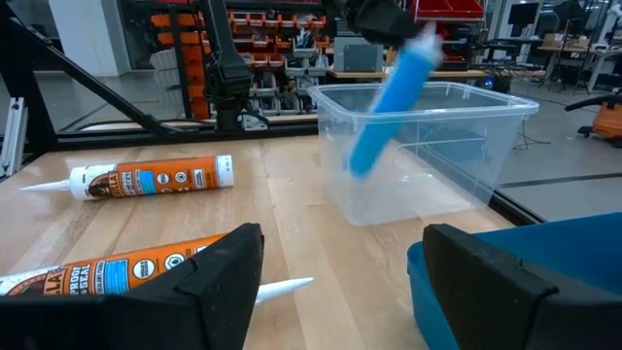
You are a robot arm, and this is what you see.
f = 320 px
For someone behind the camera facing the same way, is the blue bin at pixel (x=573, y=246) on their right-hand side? yes
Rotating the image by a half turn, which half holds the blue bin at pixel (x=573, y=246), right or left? left
